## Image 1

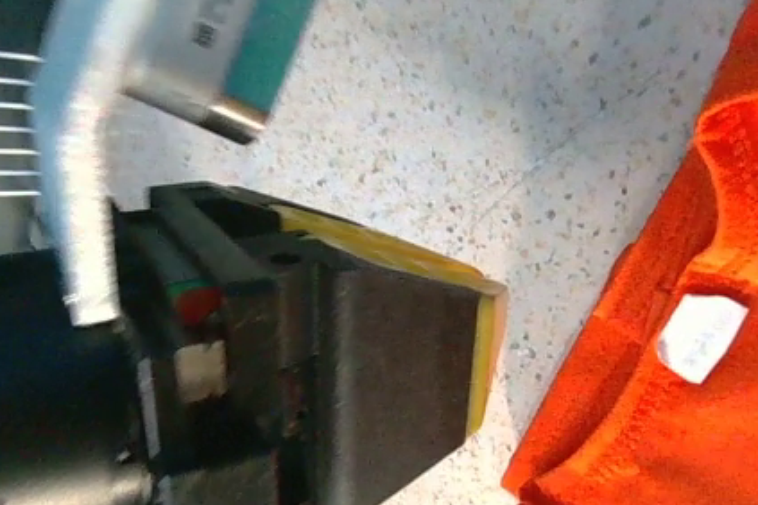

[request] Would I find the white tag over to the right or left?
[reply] right
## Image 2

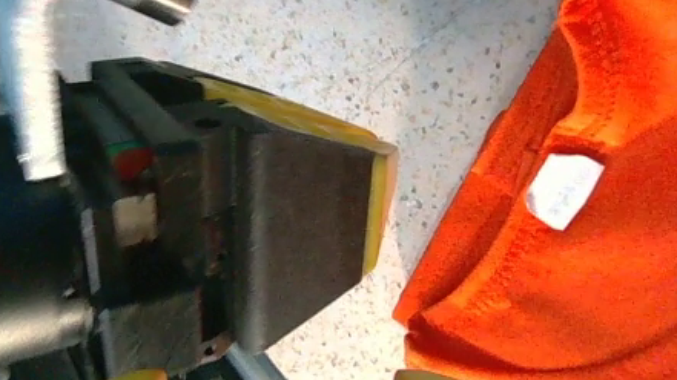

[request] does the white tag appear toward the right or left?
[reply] right
